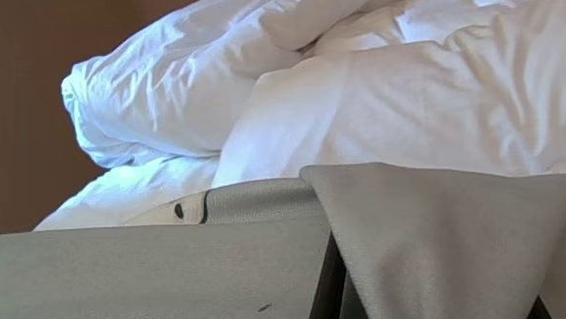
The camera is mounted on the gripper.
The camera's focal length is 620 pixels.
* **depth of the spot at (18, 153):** 229.4 cm
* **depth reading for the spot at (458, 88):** 85.5 cm
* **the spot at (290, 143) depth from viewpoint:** 94.4 cm
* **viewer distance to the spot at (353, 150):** 89.2 cm
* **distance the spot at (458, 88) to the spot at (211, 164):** 57.4 cm
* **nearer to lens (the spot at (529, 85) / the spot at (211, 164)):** the spot at (529, 85)
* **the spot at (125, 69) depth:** 131.0 cm
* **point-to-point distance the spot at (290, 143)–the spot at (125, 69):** 51.0 cm
